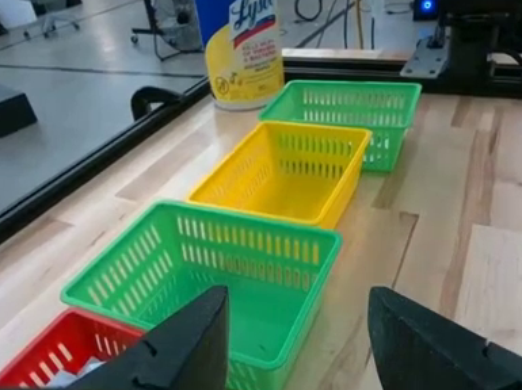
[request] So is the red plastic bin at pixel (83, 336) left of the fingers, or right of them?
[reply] left
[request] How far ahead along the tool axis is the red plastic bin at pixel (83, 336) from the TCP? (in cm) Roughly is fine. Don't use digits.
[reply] thirteen centimetres
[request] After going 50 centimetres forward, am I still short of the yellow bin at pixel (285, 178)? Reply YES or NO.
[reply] NO
